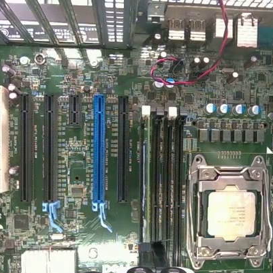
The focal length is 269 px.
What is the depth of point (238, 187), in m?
0.237
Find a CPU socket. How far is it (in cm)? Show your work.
Location: (229, 211)
Opposite edges: (229, 166), (229, 258)
Apparent span = 258 − 166 = 92 px
True span ≈ 8.3 cm
Distance = focal length × true span ÷ apparent span = 269 × 8.3 ÷ 92 = 24.3 cm
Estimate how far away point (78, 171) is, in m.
0.232
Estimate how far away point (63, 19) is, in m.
0.185
